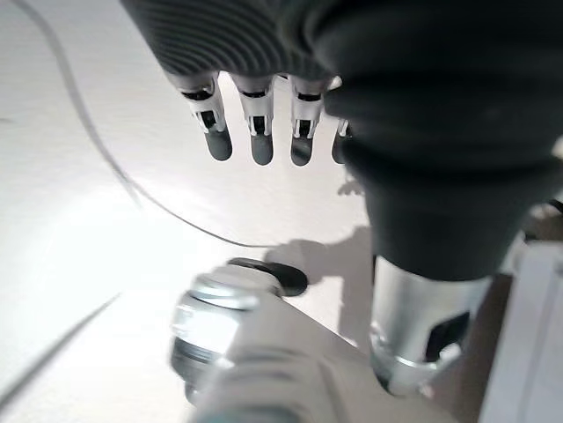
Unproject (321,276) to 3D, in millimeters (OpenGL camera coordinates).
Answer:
(107, -107, -652)

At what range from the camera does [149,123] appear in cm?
62.1

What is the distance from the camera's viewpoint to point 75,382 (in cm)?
55.9

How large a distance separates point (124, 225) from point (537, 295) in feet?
2.778

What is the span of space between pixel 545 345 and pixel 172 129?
0.848m

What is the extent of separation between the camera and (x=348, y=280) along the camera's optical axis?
659 mm

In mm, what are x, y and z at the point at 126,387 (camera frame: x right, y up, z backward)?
(-315, -323, -568)

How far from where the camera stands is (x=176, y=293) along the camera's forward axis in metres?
0.593

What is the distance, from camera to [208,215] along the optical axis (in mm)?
623

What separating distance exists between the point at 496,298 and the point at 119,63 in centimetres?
106.0

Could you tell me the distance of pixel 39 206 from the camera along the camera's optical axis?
1.890ft

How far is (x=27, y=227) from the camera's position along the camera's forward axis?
570 mm

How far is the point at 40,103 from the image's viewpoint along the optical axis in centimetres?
59.4

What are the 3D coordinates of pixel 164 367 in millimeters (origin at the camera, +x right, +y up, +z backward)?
(-238, -288, -576)

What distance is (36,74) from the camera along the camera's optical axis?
59.9 centimetres

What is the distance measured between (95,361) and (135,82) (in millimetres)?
616

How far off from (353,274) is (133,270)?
1.653ft

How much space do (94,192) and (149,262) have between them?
191 millimetres
